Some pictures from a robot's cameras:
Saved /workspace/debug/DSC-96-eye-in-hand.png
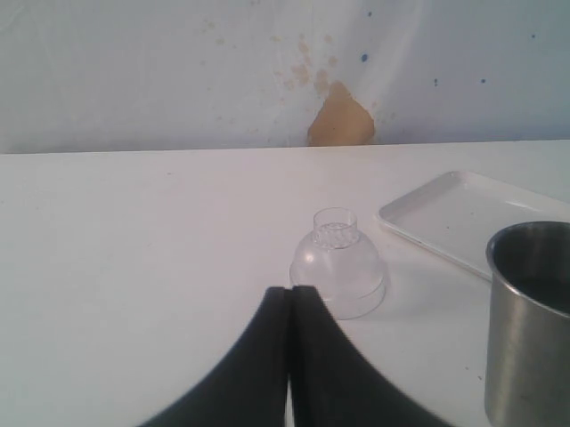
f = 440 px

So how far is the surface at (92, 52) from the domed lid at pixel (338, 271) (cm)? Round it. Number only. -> 58
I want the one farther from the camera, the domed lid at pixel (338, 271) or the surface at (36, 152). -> surface at (36, 152)
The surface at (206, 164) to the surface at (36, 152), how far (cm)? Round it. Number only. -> 35
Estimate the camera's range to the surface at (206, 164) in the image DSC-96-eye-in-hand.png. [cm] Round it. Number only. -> 71
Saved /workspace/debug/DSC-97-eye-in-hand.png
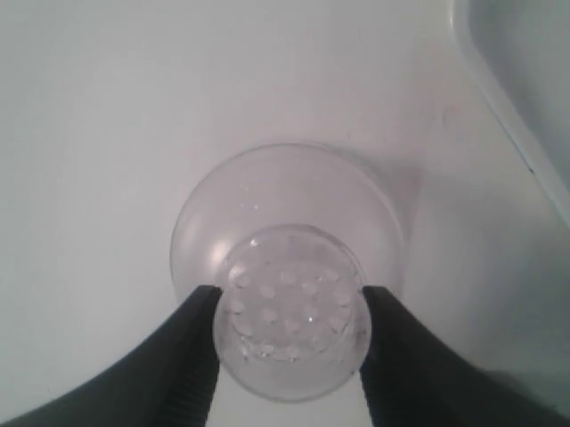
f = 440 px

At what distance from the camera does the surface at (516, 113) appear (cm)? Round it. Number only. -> 19
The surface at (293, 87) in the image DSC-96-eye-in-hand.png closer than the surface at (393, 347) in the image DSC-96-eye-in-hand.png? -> No
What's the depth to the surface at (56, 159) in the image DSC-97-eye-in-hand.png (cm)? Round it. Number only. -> 18
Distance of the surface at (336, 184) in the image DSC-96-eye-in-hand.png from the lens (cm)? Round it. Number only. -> 62
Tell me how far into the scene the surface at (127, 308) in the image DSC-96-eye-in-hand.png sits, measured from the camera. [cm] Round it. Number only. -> 41
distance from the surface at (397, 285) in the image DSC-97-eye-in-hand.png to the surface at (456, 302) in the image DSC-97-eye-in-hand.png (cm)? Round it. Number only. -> 3
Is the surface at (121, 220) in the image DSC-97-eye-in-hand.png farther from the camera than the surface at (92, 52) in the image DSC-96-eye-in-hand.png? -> No
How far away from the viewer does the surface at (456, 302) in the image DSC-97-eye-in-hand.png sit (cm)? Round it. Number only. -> 20
